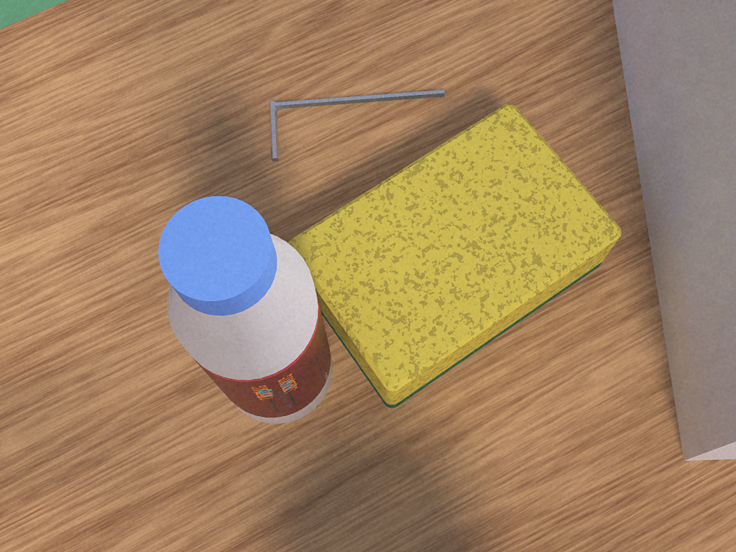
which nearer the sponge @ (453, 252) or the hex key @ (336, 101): the sponge
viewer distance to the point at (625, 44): 39 cm
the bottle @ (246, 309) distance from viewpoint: 23 cm
